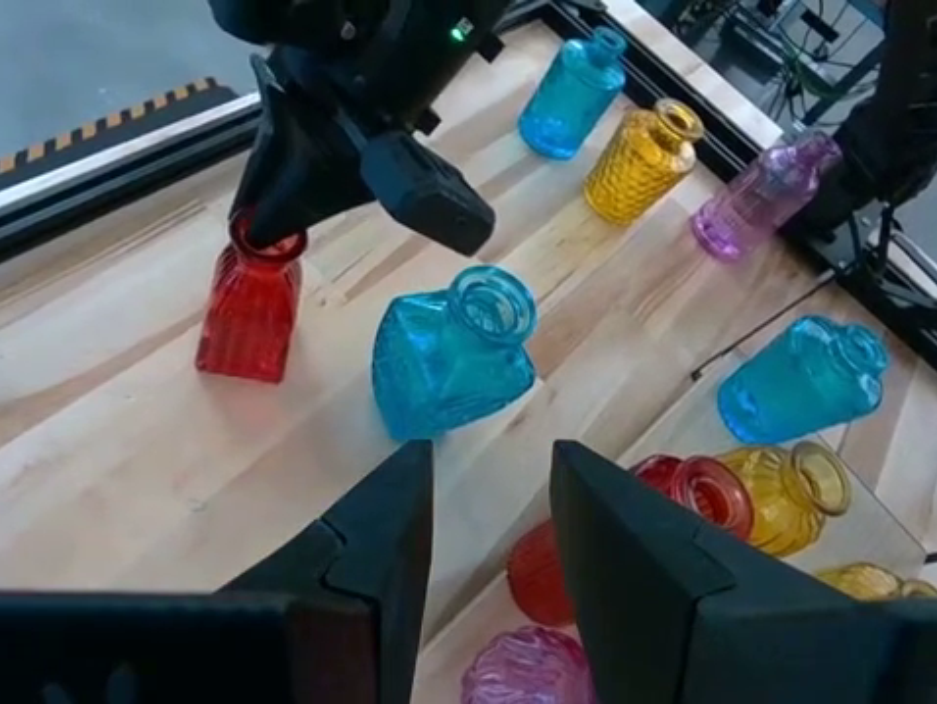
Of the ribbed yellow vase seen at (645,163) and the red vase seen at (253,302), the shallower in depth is the red vase.
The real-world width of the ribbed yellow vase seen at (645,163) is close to 6.5 cm.
